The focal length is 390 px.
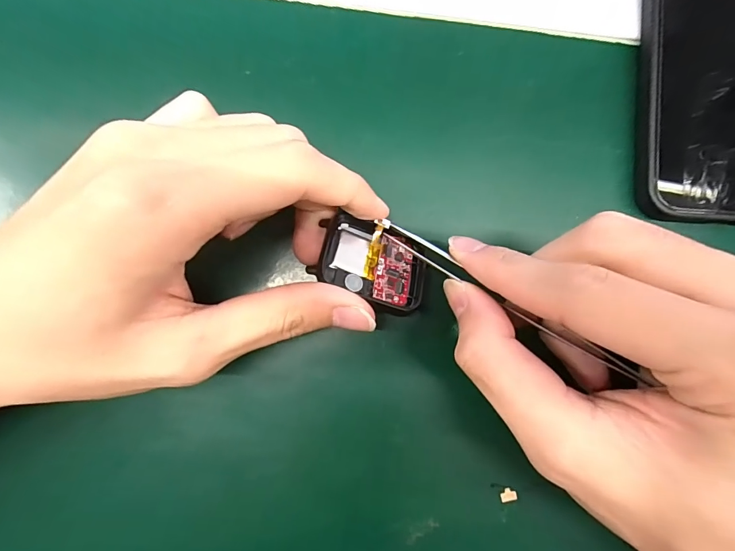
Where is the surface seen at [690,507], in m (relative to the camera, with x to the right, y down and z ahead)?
(0.086, 0.062, 0.105)

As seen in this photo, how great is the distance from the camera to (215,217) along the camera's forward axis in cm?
11.0

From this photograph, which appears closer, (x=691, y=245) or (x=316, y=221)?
(x=691, y=245)

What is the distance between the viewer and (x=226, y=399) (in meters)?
0.167

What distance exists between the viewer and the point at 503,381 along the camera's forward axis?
0.124 m

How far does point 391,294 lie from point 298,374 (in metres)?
0.056

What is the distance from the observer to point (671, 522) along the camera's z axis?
109 millimetres

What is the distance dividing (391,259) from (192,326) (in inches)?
3.12

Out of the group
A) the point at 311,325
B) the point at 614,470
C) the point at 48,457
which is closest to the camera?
the point at 614,470

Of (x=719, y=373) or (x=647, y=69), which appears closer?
(x=719, y=373)

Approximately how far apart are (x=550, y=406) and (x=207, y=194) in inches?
4.62

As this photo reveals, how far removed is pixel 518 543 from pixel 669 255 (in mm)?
139

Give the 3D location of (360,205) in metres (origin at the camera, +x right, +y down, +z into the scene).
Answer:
(-0.003, -0.027, 0.148)

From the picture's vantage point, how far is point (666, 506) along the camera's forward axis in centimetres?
10.7

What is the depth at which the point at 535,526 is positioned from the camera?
172 mm

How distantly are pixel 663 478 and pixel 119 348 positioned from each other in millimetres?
159

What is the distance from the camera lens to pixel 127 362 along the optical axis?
12.0 centimetres

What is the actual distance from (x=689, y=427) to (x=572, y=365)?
0.047 m

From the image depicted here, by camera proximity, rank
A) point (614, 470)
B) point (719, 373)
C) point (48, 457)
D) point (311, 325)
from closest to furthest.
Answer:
point (719, 373), point (614, 470), point (311, 325), point (48, 457)

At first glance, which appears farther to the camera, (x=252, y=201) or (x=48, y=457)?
(x=48, y=457)

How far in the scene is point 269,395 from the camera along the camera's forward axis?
0.170 meters

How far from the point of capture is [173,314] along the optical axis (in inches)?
4.92

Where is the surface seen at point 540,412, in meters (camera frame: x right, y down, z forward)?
(0.053, 0.042, 0.119)
